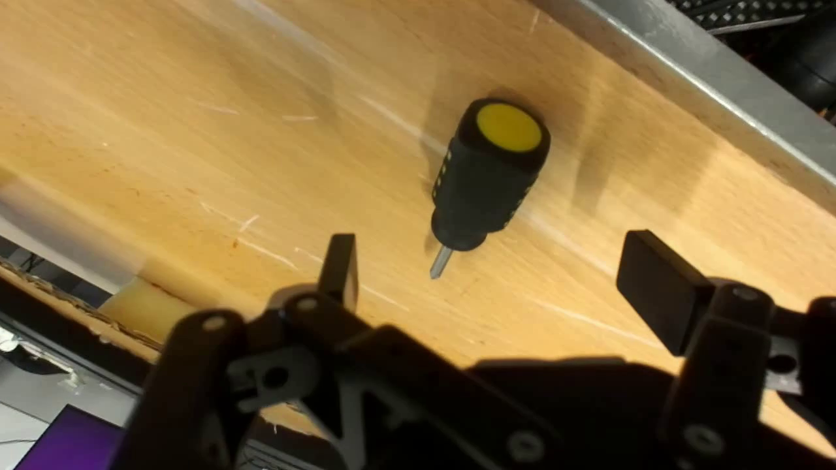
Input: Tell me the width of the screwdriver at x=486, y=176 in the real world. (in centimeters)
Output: around 2.9cm
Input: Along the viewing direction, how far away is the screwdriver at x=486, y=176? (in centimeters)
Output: around 14.9cm
